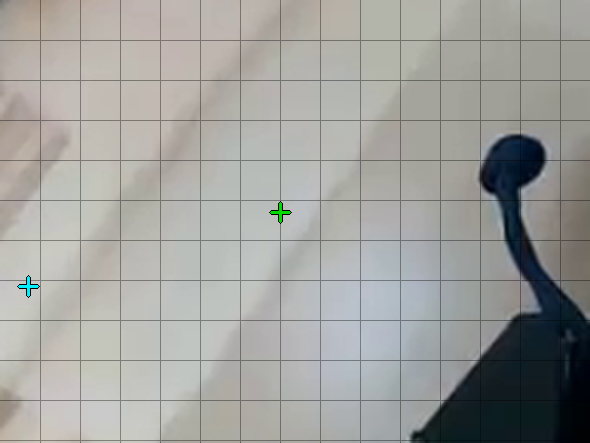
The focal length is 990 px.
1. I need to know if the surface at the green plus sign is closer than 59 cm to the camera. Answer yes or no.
yes
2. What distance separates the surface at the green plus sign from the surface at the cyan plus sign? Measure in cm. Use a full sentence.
The Euclidean distance from the surface at the green plus sign to the surface at the cyan plus sign measures 6.6 cm.
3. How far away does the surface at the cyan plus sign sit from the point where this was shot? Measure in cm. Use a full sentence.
The picture puts the surface at the cyan plus sign at a depth of 27.4 cm.
